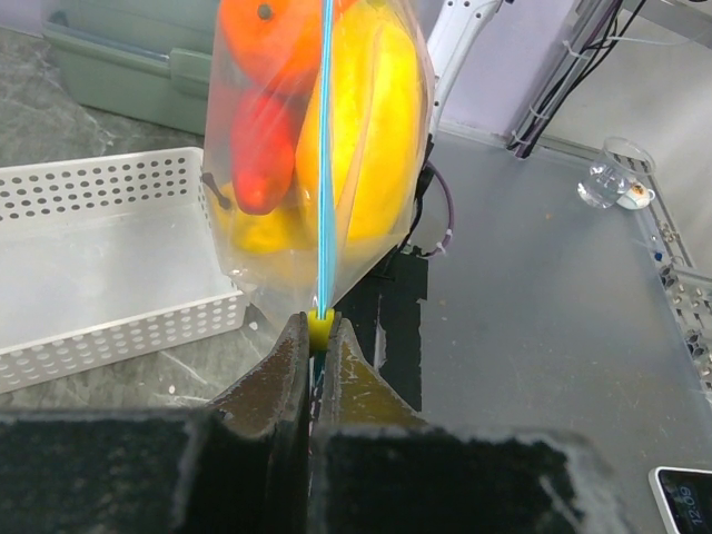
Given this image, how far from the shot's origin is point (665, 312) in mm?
703

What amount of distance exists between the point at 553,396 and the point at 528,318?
0.106m

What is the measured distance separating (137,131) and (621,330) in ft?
2.358

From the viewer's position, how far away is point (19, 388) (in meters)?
0.422

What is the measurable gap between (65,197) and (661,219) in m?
0.911

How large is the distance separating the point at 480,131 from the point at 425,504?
89.4cm

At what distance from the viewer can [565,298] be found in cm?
66.6

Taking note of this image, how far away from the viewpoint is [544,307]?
2.118ft

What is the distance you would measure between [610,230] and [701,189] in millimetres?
583

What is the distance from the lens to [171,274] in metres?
0.530

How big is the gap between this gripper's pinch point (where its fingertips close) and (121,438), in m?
0.117

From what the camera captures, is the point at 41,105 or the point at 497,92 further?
the point at 497,92

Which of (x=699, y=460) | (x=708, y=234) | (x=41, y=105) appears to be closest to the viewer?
(x=699, y=460)

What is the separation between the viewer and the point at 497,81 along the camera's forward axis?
2.637ft

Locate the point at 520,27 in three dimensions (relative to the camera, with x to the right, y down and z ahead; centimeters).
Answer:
(24.9, -36.4, 73.3)

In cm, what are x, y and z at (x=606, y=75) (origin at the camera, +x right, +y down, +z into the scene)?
(44.8, -34.3, 86.5)

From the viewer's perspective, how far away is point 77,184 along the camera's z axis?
50.8 cm

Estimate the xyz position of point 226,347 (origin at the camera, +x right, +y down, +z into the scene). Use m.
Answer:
(-0.136, 0.084, 0.498)

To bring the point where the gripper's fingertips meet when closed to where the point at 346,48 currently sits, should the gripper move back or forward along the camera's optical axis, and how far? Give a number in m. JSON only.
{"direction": "forward", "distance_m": 0.049}

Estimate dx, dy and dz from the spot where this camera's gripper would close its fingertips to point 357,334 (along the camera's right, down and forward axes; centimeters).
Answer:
(1.1, 5.8, 39.4)

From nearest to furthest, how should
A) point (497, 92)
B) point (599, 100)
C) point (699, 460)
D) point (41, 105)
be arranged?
point (699, 460) < point (41, 105) < point (497, 92) < point (599, 100)

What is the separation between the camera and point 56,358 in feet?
1.323

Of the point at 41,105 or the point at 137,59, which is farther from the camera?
the point at 41,105

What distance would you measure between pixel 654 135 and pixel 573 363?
0.663m

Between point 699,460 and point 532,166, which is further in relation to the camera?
point 532,166

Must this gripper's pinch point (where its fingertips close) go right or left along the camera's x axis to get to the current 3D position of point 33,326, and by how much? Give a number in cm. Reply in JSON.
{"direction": "left", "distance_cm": 30.6}

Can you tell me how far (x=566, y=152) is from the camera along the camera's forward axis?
0.898 metres
